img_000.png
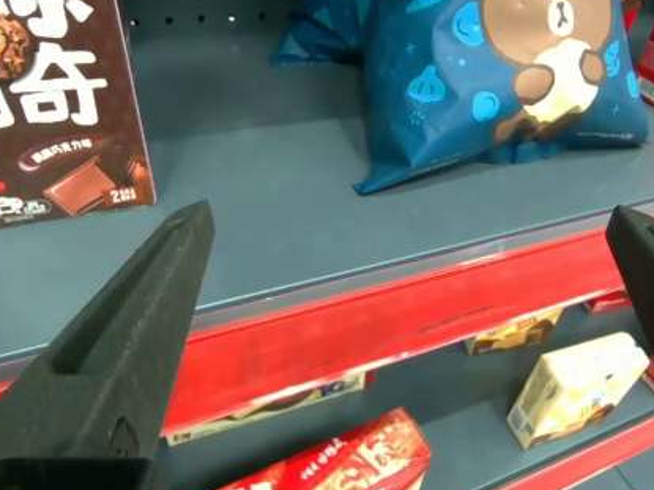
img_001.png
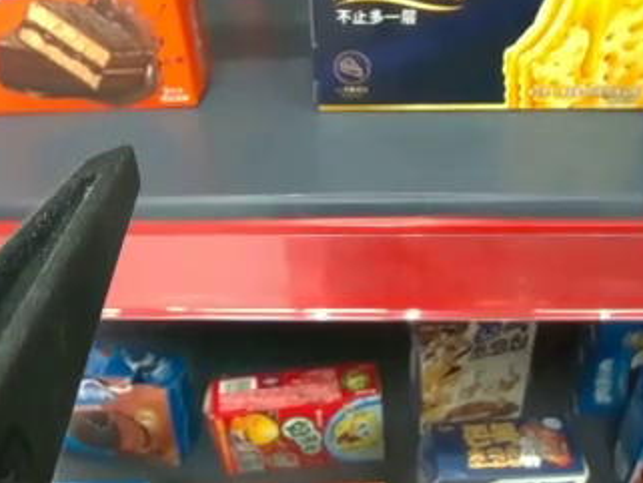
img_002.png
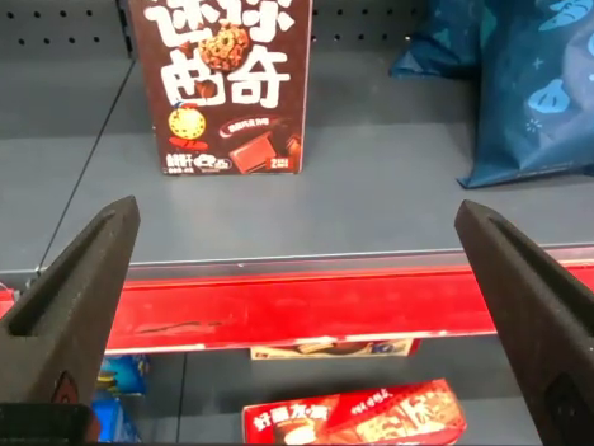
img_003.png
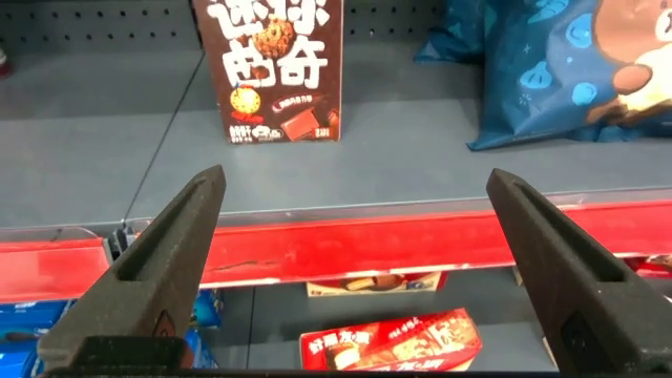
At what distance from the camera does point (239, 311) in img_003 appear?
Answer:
It's about 62.7 centimeters away.
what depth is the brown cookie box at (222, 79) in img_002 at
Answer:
Roughly 22.3 centimeters.
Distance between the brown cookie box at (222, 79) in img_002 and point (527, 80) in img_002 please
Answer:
Looks like 17.6 centimeters.
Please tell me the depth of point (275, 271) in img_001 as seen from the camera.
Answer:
It's about 26.2 centimeters away.
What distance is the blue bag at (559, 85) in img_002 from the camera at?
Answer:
Approximately 23.6 centimeters.
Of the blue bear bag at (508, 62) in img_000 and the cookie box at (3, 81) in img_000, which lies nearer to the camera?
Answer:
I'd say the cookie box.
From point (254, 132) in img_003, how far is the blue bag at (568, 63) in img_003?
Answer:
Roughly 22.4 centimeters in a straight line.
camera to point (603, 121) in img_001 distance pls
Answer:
Approximately 29.5 centimeters.
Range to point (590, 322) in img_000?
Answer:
Roughly 75.9 centimeters.
